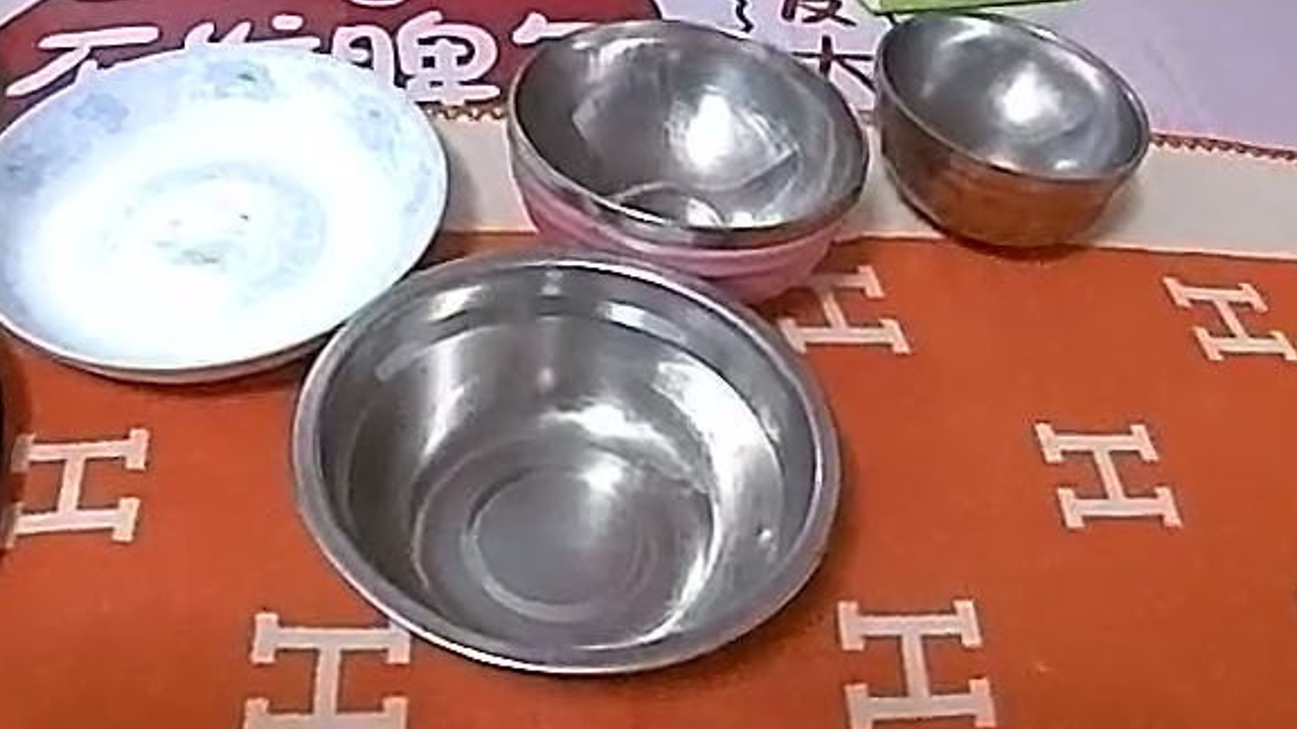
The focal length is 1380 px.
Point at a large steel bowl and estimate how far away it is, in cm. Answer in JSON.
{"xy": [564, 457], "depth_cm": 43.6}
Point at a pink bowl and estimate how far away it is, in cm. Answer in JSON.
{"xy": [687, 154], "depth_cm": 47.6}
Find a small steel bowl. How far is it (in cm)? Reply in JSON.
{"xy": [1014, 120], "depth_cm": 50.9}
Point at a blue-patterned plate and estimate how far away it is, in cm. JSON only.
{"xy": [203, 210], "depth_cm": 49.8}
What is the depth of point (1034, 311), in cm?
49.3
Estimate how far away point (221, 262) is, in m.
0.483
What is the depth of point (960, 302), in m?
0.494
